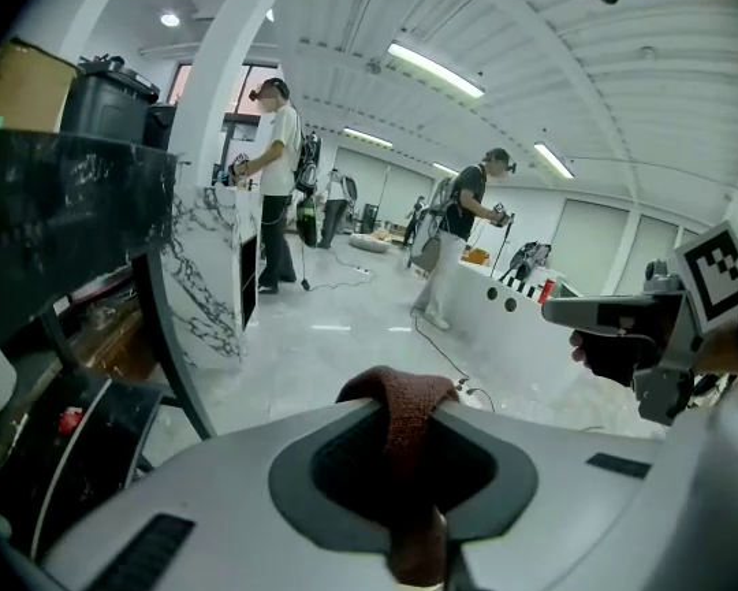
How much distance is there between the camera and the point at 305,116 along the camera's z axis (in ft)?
13.586

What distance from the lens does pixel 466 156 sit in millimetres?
4113

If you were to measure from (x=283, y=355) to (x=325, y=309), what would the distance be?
625 mm

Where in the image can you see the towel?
[405, 413]

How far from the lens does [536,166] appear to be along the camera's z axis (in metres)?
3.048

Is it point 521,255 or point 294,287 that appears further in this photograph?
point 521,255

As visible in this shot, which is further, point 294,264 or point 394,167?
point 394,167

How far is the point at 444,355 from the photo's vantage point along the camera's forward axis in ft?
4.594

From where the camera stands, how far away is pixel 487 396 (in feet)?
3.498

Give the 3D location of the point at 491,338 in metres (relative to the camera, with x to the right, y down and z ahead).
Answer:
(0.992, 0.360, 1.494)

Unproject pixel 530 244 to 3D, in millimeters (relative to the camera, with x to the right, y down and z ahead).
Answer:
(3508, -1134, 3633)

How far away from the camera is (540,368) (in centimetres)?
109.8

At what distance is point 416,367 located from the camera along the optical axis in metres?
1.227

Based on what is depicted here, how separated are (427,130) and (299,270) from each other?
3.927 metres

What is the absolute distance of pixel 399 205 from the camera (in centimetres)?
553.8

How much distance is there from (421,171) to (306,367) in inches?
231.07

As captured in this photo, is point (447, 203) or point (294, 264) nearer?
point (447, 203)

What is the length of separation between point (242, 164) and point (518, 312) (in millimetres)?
2258
